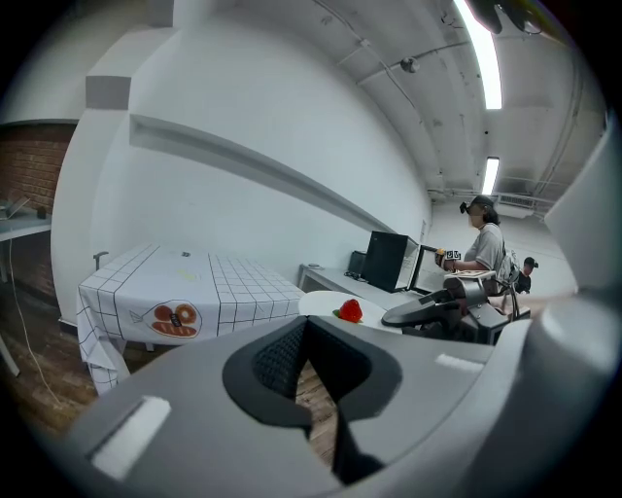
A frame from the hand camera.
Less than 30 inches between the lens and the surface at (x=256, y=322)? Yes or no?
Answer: yes
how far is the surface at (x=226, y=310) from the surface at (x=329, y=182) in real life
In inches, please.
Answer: ~44.5 inches
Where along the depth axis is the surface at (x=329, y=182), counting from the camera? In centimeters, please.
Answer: ~114.6 centimeters
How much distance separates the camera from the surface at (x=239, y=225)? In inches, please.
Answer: ~36.5 inches
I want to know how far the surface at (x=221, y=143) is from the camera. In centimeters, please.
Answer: ~69.2 centimeters
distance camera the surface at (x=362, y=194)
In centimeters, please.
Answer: ~142.7 centimeters
